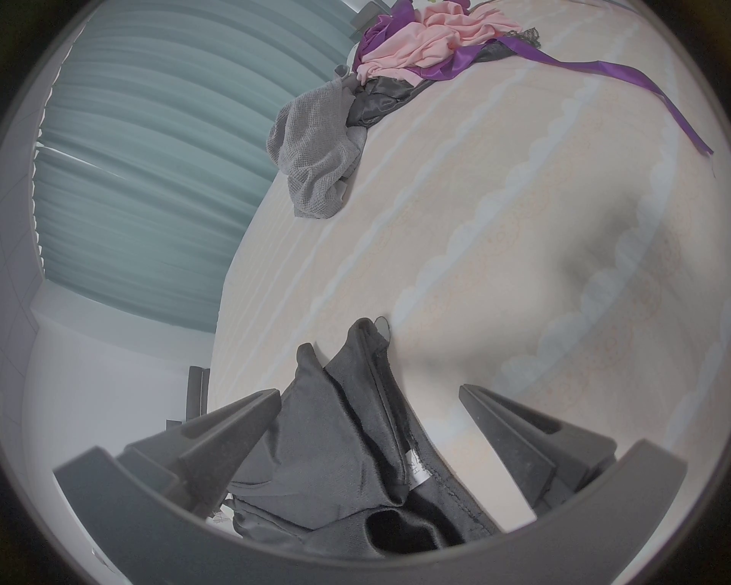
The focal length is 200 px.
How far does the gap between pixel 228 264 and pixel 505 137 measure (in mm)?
2099

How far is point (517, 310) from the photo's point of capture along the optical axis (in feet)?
0.27

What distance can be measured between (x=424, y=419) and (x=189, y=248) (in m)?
2.10

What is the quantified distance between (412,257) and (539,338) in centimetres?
9.5

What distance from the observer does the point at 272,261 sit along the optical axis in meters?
0.41

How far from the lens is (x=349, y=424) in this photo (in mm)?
125

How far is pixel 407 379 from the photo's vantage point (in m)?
0.12

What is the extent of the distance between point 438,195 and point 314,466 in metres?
0.25

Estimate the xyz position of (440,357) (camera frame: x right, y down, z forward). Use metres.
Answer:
(0.043, 0.037, 0.106)

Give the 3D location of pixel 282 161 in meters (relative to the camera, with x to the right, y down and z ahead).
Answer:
(-0.112, -0.178, 0.227)

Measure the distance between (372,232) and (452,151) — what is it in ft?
0.33

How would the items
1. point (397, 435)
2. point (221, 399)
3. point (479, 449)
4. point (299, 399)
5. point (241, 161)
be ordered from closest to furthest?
1. point (479, 449)
2. point (397, 435)
3. point (299, 399)
4. point (221, 399)
5. point (241, 161)

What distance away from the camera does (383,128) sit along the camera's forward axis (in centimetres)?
23.2

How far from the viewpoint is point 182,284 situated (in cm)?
159.0

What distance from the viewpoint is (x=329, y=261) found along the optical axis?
21.9 centimetres

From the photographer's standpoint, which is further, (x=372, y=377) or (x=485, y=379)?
(x=372, y=377)

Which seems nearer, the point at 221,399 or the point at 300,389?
the point at 300,389

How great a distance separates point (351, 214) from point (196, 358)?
8.533ft

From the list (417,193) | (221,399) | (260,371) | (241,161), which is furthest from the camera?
(241,161)

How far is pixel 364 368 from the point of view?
11.8 centimetres

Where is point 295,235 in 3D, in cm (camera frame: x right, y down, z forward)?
(-12.6, -10.3, 33.7)

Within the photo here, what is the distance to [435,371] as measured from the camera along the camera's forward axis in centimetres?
10.6

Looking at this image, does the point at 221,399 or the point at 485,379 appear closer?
the point at 485,379
